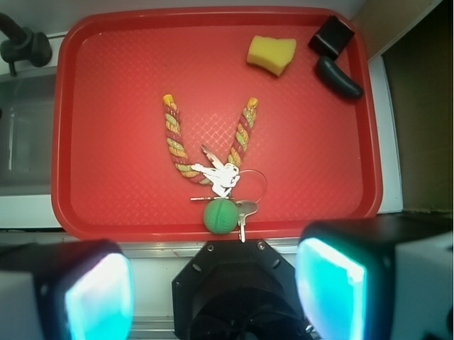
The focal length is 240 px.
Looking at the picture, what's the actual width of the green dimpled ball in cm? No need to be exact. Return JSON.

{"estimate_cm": 4}

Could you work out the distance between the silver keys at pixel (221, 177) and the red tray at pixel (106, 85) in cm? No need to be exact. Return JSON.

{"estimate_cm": 19}

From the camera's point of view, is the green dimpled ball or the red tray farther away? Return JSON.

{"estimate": "red tray"}

